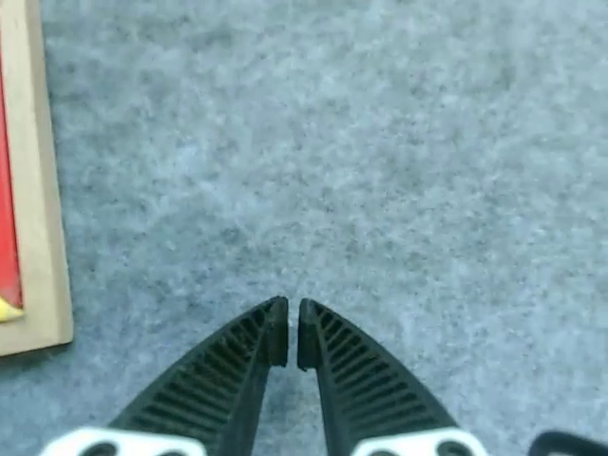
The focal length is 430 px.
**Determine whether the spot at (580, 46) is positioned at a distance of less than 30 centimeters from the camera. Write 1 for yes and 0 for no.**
1

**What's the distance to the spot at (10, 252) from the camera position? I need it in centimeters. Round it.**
13 centimeters

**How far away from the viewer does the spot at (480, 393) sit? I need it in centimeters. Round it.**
13 centimeters

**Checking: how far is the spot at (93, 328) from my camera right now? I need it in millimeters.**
132 millimeters

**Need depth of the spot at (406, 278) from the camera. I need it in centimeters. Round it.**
14 centimeters

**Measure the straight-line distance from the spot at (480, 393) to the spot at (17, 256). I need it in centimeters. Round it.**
14 centimeters

